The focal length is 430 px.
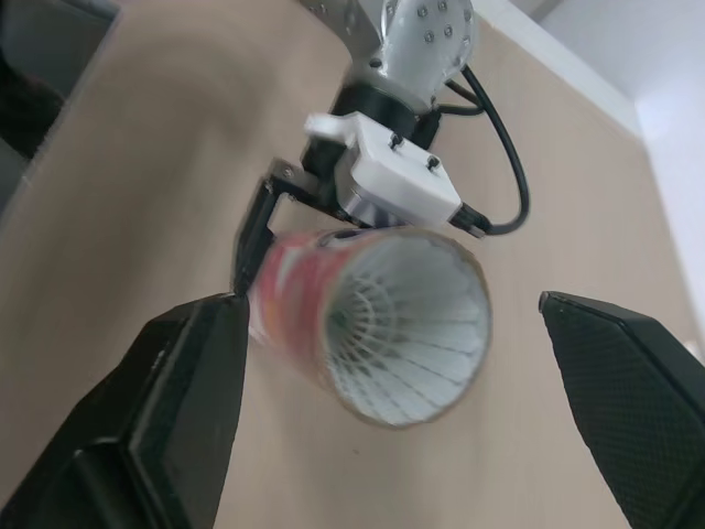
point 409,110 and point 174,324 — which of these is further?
point 409,110

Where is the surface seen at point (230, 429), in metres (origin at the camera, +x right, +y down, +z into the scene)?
(-0.024, 0.032, 0.085)

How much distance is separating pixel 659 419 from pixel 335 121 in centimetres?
17.2

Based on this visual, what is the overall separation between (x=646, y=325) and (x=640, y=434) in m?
0.02

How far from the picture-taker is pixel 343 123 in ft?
0.65

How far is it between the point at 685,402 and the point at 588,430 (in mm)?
27

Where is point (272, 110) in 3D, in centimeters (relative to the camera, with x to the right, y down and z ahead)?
(-6.2, -11.9, 33.3)

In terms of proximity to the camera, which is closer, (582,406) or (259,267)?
(582,406)

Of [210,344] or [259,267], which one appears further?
[259,267]

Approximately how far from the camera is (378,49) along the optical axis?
0.683 ft

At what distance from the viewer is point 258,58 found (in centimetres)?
34.3

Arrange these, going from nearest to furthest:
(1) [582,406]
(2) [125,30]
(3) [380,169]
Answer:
(1) [582,406], (3) [380,169], (2) [125,30]

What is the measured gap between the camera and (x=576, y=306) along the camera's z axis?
0.09m

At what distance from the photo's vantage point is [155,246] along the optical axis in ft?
0.81

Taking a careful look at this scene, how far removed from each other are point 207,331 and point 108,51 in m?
0.28

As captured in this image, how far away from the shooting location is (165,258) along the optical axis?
247mm

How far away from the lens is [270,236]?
197 millimetres

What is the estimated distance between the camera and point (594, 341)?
8.2cm

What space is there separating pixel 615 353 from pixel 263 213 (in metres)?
0.15

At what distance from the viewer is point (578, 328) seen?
3.44 inches

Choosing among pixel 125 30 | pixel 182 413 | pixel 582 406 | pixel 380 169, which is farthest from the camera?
pixel 125 30

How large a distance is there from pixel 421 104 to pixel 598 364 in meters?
0.17

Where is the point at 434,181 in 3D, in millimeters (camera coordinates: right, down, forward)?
(33, -34, 175)
